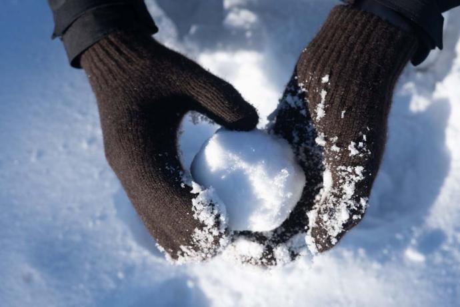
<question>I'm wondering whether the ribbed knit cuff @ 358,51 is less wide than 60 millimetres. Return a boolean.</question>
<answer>False</answer>
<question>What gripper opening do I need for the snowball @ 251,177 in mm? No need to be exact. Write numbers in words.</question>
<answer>Eighty-three millimetres.</answer>
